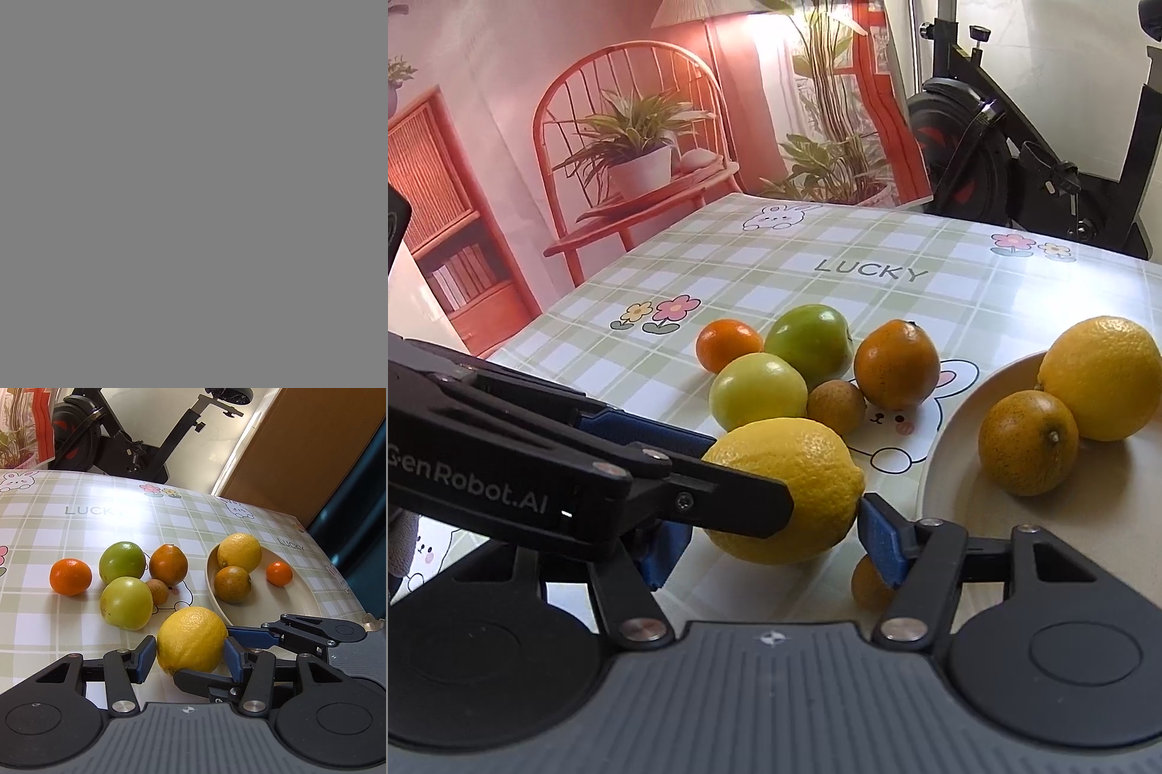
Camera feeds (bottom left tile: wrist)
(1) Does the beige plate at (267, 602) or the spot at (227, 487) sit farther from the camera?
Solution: spot at (227, 487)
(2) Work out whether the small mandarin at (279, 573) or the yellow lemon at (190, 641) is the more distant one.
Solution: small mandarin
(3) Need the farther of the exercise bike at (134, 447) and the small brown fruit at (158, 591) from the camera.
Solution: exercise bike
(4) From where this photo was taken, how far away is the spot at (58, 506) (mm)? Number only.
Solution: 263
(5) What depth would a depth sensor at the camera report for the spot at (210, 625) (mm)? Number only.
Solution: 151
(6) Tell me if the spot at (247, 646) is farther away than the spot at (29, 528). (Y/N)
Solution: N
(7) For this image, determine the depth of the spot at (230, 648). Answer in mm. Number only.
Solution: 126
